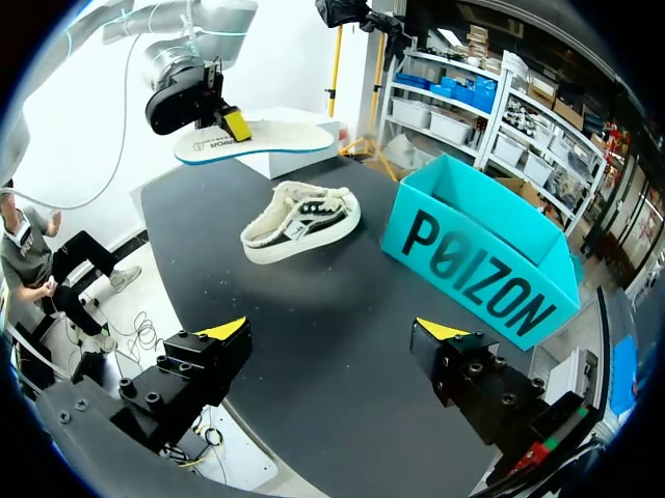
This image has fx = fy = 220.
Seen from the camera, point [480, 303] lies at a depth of 32.0 centimeters.
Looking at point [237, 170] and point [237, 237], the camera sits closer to point [237, 237].
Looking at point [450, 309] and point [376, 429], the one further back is point [450, 309].
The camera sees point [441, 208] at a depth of 30.3 centimeters.
